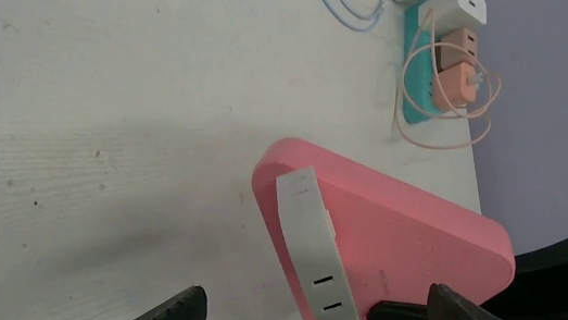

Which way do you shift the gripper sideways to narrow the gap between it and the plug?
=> Right
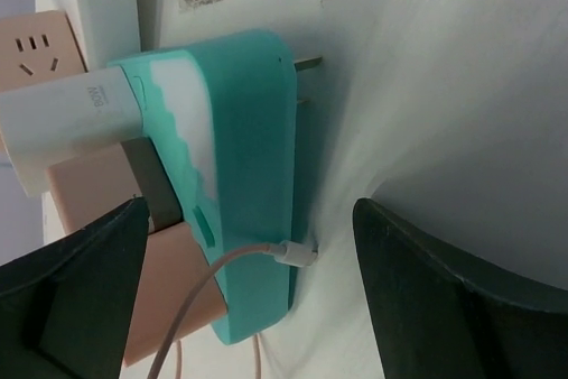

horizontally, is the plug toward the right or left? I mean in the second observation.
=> Left
